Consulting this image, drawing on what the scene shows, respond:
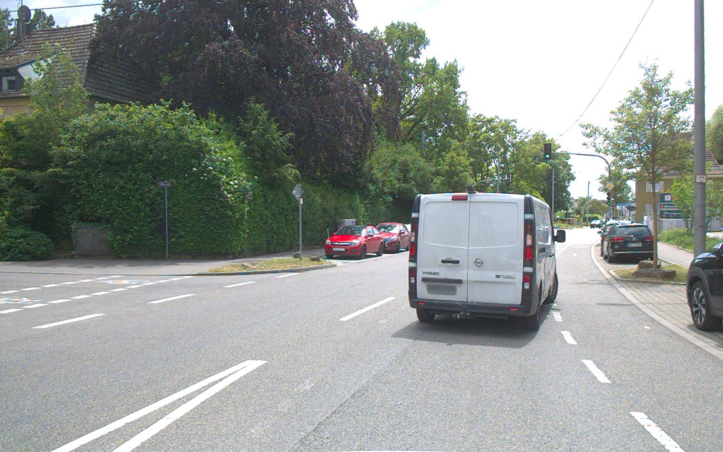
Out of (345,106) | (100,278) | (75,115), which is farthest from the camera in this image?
(345,106)

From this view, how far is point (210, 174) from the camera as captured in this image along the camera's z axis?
24116mm

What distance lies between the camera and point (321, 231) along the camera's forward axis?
33.2 m

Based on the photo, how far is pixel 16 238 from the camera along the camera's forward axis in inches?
843

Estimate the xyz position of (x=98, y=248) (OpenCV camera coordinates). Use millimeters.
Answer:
(-9596, 794, 22623)

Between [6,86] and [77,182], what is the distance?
44.2 feet

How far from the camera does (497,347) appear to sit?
301 inches

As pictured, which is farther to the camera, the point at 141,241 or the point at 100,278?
the point at 141,241

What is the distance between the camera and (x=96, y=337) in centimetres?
862

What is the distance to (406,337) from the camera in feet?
27.2

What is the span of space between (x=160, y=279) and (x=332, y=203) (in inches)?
683

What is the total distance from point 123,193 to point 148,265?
2.99 m

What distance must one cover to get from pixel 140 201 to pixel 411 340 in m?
17.3

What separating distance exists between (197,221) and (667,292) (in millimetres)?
16621

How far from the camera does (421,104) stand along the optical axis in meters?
56.0

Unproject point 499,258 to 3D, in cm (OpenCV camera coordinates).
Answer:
(192, 43, 855)

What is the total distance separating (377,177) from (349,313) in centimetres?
3179

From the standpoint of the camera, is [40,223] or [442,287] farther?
[40,223]

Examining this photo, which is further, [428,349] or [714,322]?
[714,322]

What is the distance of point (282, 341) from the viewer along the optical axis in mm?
7877

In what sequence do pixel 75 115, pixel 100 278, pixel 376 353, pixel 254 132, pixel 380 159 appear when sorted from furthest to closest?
pixel 380 159 → pixel 254 132 → pixel 75 115 → pixel 100 278 → pixel 376 353

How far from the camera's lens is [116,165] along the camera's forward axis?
23.7 metres

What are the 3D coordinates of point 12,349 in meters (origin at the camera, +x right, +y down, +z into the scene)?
(-4.62, 1.55, 8.21)
